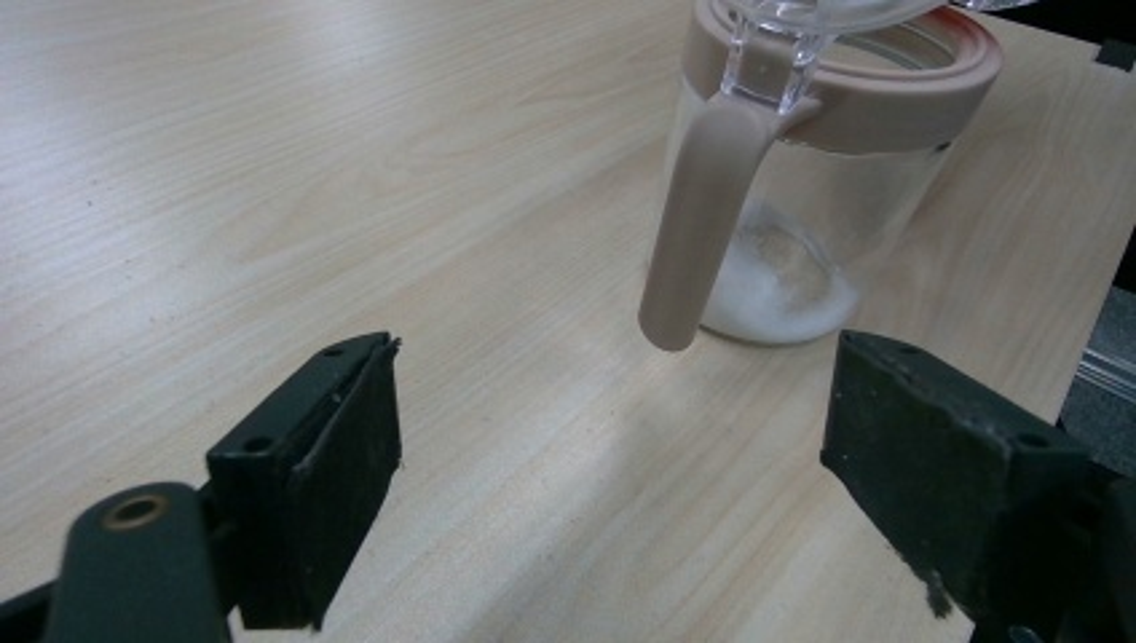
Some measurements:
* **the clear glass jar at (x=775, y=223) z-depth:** 16.4 centimetres
